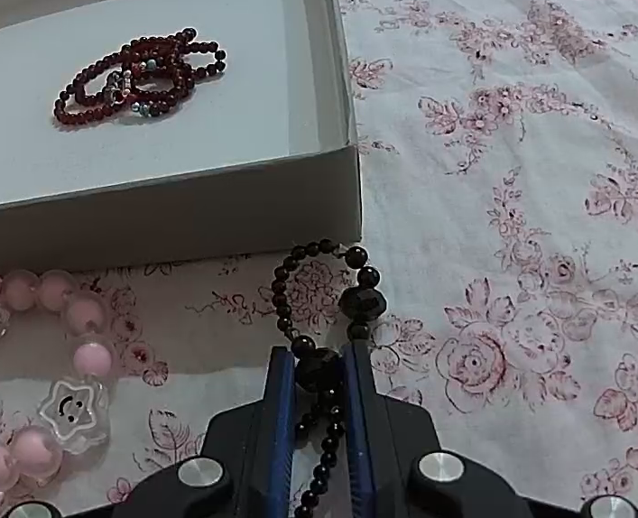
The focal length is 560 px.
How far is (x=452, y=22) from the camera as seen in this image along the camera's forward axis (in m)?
0.216

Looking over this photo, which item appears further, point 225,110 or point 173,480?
point 225,110

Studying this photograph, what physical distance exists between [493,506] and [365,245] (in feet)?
0.303

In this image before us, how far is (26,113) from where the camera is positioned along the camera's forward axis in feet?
0.682

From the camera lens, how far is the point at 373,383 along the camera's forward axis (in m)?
0.104

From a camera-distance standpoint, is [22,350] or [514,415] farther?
[22,350]

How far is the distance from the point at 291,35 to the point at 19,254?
13.9 centimetres

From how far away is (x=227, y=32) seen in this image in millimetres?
225

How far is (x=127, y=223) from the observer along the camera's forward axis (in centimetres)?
13.6

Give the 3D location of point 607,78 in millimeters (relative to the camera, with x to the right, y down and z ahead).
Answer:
(112, -68, 187)

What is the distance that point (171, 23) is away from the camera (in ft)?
0.771

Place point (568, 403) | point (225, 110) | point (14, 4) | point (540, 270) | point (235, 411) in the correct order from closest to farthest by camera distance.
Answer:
point (235, 411), point (568, 403), point (540, 270), point (225, 110), point (14, 4)

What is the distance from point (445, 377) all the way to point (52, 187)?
143 mm

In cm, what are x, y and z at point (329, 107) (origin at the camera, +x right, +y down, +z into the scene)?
(0.4, -5.0, 18.0)

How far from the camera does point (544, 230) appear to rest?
0.490 ft

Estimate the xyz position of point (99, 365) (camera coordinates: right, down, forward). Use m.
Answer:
(-0.055, 0.027, 0.130)

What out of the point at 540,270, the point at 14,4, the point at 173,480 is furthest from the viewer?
the point at 14,4

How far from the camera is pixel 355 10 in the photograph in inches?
9.00

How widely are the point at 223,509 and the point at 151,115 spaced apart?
0.507 feet

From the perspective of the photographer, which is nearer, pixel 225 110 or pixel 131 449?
pixel 131 449

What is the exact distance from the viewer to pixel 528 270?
142 mm

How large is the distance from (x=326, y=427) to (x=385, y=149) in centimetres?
9.1

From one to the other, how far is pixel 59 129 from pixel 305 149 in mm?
101
